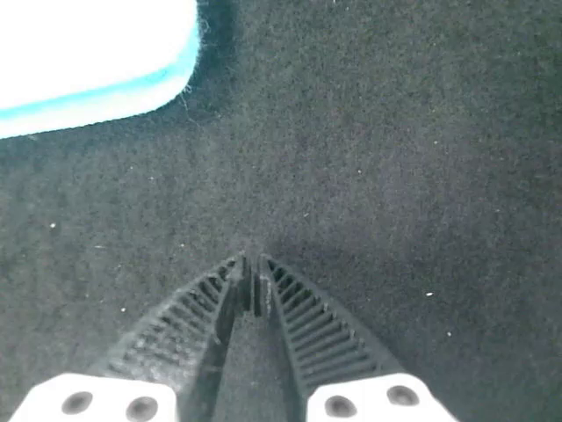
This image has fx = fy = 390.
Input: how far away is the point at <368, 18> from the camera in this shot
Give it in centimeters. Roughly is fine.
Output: 15 centimeters.
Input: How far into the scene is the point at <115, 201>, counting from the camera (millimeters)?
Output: 155 millimeters.
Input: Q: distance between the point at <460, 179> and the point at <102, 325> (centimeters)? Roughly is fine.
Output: 15 centimeters.
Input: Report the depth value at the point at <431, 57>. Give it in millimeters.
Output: 151 millimeters.
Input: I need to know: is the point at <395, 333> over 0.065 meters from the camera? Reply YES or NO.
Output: YES.
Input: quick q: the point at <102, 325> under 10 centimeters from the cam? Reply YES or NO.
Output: NO.
